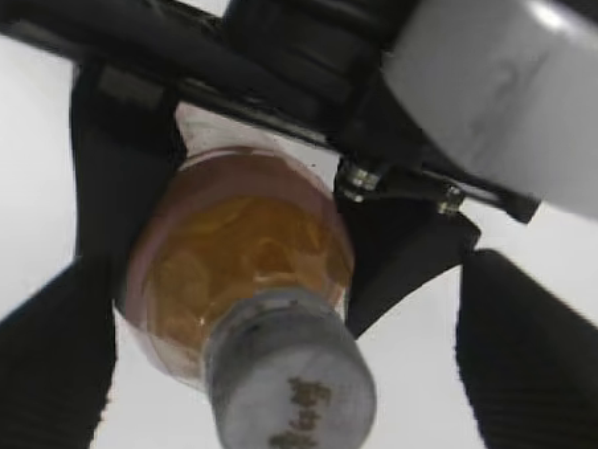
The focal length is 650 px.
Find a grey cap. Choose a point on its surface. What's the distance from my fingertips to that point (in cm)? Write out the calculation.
Where the fingertips would meet: pixel (292, 303), depth ≈ 12.1 cm
Grey cap: pixel (290, 384), depth ≈ 11.0 cm
Forward = object depth − fingertip depth = 11.0 − 12.1 = -1.1 cm
Right of the fingertips ≈ 0.0 cm
Down from the fingertips ≈ 1.1 cm
Straight-line distance = √(forward² + right² + down²) = √((-1.1)² + 0.0² + 1.1²) = 1.6 cm
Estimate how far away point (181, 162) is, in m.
0.132
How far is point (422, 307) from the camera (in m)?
0.379
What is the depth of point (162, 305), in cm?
14.3
